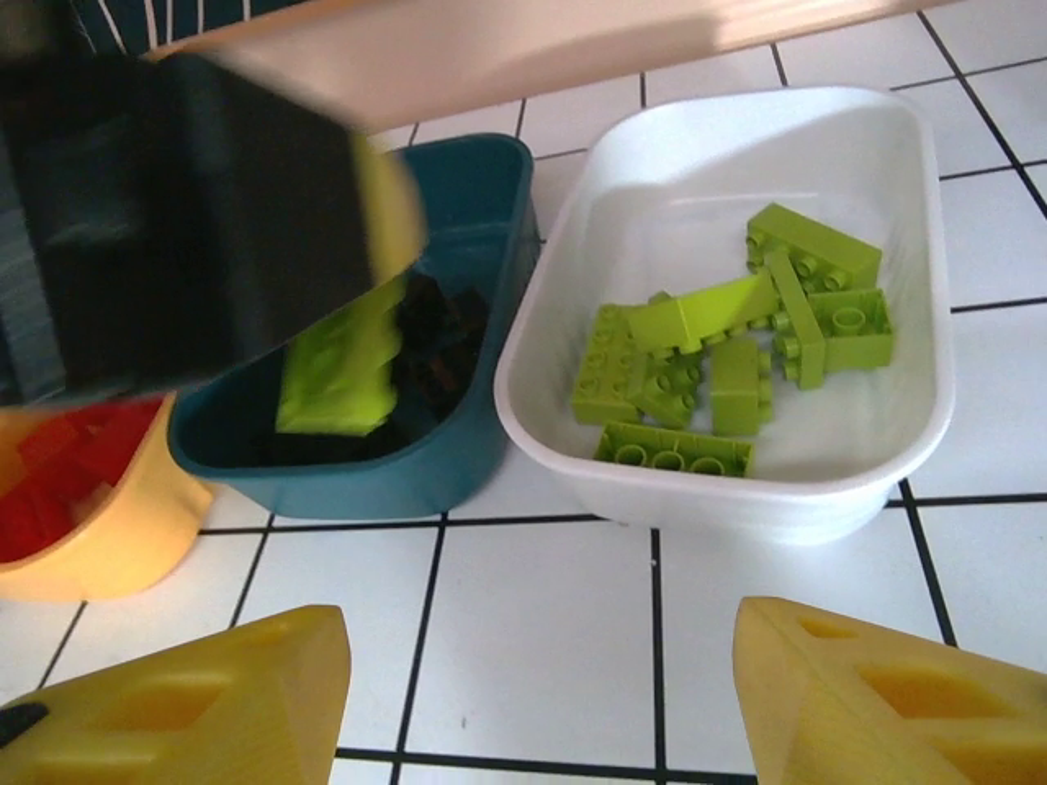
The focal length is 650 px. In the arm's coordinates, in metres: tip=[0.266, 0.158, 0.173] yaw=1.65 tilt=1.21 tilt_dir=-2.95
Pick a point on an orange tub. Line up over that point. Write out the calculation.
Orange tub: pixel (98, 524)
Where the gripper would land: below the image
Gap right in the image ≈ -0.225 m
Gap up in the image ≈ 0.110 m
Image right, in the arm's axes = (cos(yaw), sin(yaw)) = (cos(1.65), sin(1.65)) = (-0.079, 0.997)
Image up, in the arm's axes = (-sin(yaw), cos(yaw)) = (-0.997, -0.079)
Move = gap right × image right + gap up × image up = -0.225 × (-0.079, 0.997) + 0.110 × (-0.997, -0.079) = (-0.092, -0.233) m
Goal = tip + move = (0.266, 0.158) + (-0.092, -0.233) = (0.174, -0.075) m
Length of the move = √((-0.092)² + (-0.233)²) = 0.251 m
Already lined up (within 0.02 m)? 0.251 ≥ 0.02, so no
